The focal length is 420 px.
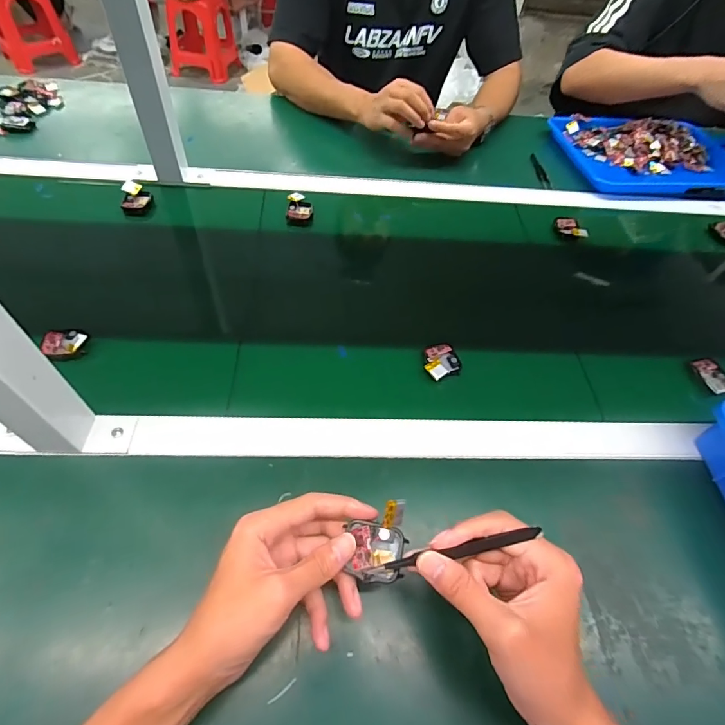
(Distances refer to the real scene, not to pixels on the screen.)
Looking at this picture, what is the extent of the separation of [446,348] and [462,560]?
245 mm

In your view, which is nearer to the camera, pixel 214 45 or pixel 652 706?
pixel 652 706

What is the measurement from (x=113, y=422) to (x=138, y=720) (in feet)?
0.814

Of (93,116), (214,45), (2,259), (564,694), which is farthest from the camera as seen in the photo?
(214,45)

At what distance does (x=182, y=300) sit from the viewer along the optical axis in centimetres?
84.2

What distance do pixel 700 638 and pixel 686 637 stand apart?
0.042ft

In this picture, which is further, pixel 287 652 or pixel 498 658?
pixel 287 652

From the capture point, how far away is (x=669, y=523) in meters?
0.427

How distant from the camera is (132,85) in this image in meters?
0.521

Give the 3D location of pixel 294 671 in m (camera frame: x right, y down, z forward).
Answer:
(-0.051, 0.227, 0.318)

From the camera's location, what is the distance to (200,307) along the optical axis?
2.830 ft

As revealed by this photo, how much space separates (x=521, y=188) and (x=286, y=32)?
0.551m

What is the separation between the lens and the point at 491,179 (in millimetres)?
765

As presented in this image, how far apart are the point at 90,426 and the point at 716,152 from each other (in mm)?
1126

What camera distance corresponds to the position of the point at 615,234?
1000 millimetres

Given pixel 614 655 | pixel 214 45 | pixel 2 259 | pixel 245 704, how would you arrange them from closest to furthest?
pixel 245 704
pixel 614 655
pixel 2 259
pixel 214 45

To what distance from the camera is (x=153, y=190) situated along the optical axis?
63.7 cm

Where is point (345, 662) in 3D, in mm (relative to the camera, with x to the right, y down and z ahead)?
(-13, 225, 325)

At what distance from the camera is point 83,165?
608mm

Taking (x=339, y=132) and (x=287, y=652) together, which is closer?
(x=287, y=652)

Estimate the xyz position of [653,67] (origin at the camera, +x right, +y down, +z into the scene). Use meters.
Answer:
(0.527, -0.536, 0.756)

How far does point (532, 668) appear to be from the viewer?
9.86 inches

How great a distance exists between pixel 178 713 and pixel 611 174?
37.44 inches
